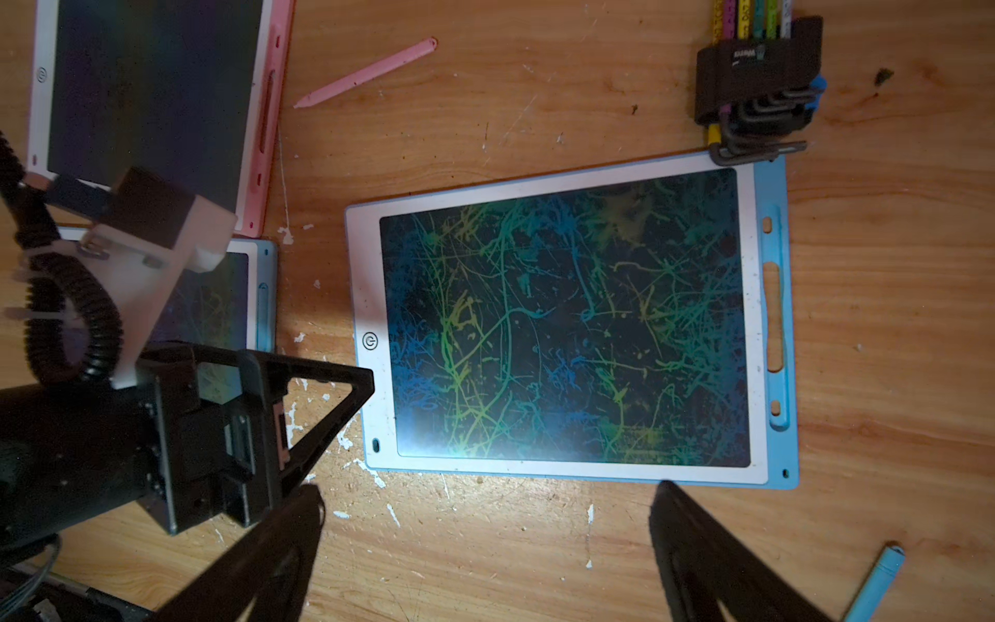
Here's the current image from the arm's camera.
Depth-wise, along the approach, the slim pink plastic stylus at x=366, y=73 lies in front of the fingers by 23.9 centimeters.
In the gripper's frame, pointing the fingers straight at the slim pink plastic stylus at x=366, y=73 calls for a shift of 9.3 centimeters to the left and 11.6 centimeters up.
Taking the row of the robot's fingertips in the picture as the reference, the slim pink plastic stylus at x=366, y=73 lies above it.
